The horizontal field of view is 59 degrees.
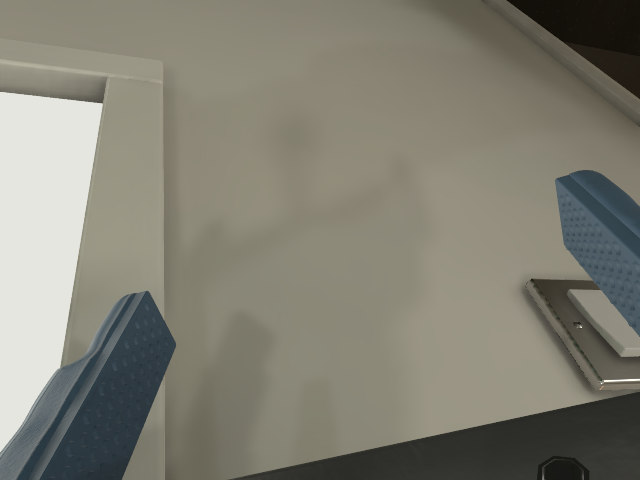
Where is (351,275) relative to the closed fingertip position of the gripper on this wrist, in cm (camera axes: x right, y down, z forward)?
(1.1, 1.5, 19.8)

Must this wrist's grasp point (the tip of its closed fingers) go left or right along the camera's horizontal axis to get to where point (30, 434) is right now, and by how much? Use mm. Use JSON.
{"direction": "left", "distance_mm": 65}

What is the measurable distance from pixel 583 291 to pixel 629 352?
0.054 metres

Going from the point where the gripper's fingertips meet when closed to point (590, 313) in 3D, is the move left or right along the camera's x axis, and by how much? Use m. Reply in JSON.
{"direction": "right", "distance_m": 0.162}

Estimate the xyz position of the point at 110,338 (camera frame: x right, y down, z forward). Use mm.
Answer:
(-51, 24, 137)

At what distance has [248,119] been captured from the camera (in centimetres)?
47.5

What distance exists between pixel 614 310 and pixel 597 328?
0.087 ft

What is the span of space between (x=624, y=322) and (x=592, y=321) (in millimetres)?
22

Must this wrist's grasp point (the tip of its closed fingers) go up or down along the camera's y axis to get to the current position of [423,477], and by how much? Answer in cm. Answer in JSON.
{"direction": "down", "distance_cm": 1.7}

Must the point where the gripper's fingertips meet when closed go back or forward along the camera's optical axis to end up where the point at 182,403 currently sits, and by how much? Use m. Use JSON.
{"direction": "forward", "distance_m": 0.101}

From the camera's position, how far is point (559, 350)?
343mm

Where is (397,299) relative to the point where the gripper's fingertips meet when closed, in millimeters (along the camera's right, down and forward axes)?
(39, 29, 191)

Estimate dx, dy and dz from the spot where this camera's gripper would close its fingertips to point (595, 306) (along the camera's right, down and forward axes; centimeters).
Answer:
(16.8, 3.5, 20.7)

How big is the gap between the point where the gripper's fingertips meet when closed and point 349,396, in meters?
0.145

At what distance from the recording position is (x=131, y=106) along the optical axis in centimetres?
38.6

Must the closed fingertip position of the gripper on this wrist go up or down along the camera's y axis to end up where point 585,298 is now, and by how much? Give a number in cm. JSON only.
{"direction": "down", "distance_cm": 3.0}

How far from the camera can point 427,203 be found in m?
0.439

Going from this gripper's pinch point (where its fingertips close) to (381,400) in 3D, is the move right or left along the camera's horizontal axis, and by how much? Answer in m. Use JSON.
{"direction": "right", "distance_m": 0.023}

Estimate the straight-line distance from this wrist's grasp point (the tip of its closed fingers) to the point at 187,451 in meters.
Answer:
0.134

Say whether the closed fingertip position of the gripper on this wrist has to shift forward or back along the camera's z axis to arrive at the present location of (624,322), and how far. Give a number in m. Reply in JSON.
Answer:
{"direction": "forward", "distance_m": 0.199}
